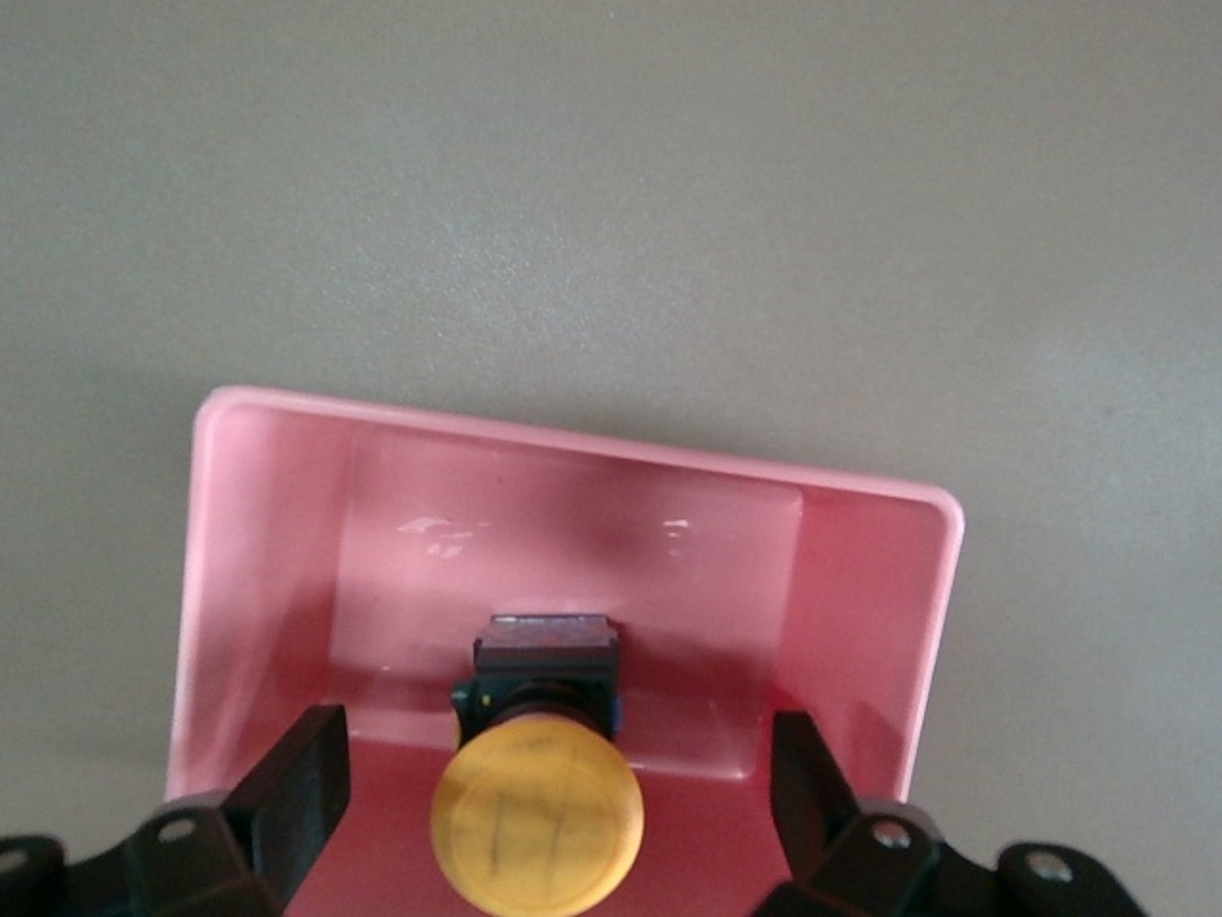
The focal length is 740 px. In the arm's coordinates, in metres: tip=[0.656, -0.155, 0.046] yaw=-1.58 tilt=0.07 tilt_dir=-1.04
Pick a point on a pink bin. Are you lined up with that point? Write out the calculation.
Pink bin: pixel (363, 533)
Spot straight below the gripper: (567, 730)
Gap right in the picture ≈ -0.055 m
Gap up in the picture ≈ 0.037 m
Picture right, in the arm's axes = (cos(yaw), sin(yaw)) = (cos(-1.58), sin(-1.58)) = (-0.009, -1.000)
Picture up, in the arm's axes = (-sin(yaw), cos(yaw)) = (1.000, -0.009)
Move = gap right · picture right + gap up · picture up = -0.055 · (-0.009, -1.000) + 0.037 · (1.000, -0.009) = (0.037, 0.055) m
Target = tip + move = (0.656, -0.155) + (0.037, 0.055) = (0.693, -0.100) m
Distance to move = √(0.037² + 0.055²) = 0.066 m
Lined up (within 0.02 m)? 0.066 ≥ 0.02, so no
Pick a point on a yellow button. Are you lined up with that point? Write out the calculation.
Yellow button: pixel (537, 803)
Spot straight below the gripper: (567, 730)
Gap right in the picture ≈ -0.006 m
Gap up in the picture ≈ 0.002 m
Picture right, in the arm's axes = (cos(yaw), sin(yaw)) = (cos(-1.58), sin(-1.58)) = (-0.009, -1.000)
Picture up, in the arm's axes = (-sin(yaw), cos(yaw)) = (1.000, -0.009)
Move = gap right · picture right + gap up · picture up = -0.006 · (-0.009, -1.000) + 0.002 · (1.000, -0.009) = (0.002, 0.006) m
Target = tip + move = (0.656, -0.155) + (0.002, 0.006) = (0.658, -0.149) m
Distance to move = √(0.002² + 0.006²) = 0.006 m
Lined up (within 0.02 m)? 0.006 < 0.02, so yes
